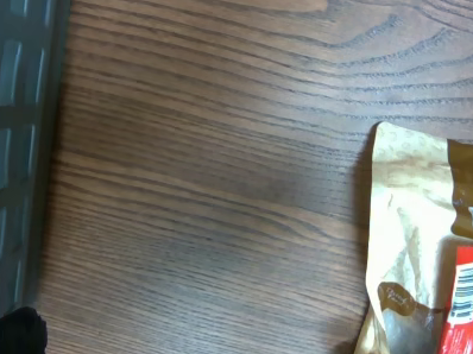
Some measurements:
Compute the distance between the fingertips and the white barcode. No need to be exact.
That's about 15 cm.
I need to line up with the tan snack pouch. How far sideways? No need to be exact.
I'd say 12 cm to the right.
how far in front of the tool tip is the tan snack pouch, along the approach
No need to be exact.
That'd be 12 cm.
